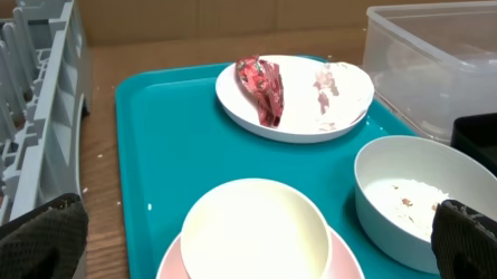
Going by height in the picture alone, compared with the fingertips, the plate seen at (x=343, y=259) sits lower.
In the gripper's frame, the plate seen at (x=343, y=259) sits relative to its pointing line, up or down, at 125 millimeters down.
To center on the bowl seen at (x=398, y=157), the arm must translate right.
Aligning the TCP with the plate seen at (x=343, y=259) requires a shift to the right.
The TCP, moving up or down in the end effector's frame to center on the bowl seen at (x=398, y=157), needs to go 137 millimeters down.
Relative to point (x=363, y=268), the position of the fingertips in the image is higher.
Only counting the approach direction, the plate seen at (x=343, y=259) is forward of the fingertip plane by 84 millimeters.
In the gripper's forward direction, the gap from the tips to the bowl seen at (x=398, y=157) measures 203 millimeters.
